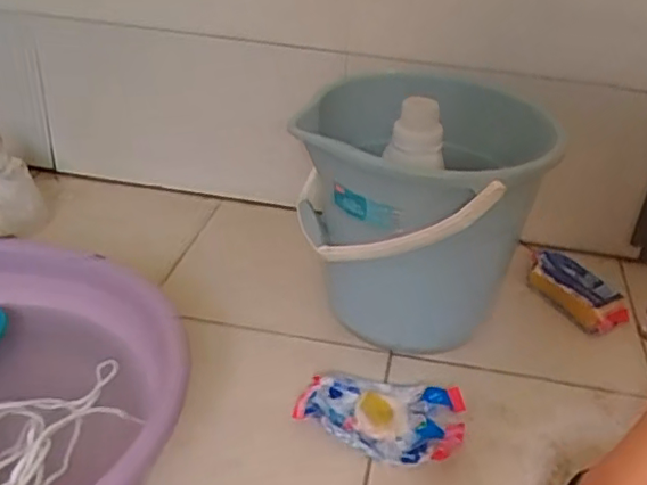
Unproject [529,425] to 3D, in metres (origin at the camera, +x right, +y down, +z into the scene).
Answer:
(0.216, 0.192, 0.701)

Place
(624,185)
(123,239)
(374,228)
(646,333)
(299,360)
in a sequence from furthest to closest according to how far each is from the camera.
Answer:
(123,239), (624,185), (299,360), (374,228), (646,333)

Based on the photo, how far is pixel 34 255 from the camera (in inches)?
27.45

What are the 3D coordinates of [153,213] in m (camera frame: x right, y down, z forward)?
(-0.257, -0.044, 1.036)

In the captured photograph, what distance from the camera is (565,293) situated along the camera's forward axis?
0.848m

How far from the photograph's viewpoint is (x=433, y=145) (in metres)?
0.753

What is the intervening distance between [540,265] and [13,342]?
62.3cm

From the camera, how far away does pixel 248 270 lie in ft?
2.875

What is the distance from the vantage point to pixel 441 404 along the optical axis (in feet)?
2.280

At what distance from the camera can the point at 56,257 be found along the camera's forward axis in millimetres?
700

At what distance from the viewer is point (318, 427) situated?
668mm

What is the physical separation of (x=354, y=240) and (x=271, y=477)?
0.799 feet

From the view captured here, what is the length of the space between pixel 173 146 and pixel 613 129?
631mm

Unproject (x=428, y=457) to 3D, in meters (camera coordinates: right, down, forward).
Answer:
(0.100, 0.203, 0.635)

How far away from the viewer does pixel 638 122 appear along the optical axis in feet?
2.753

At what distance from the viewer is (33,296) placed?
0.698 meters

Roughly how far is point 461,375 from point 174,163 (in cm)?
57.0

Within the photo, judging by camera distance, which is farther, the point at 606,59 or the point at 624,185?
the point at 624,185

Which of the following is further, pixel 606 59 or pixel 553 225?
pixel 553 225

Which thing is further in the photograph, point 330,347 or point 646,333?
point 330,347

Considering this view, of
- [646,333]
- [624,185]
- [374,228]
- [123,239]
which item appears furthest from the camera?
[123,239]

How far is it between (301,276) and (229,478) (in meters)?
0.315

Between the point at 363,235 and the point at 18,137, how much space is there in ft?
2.635
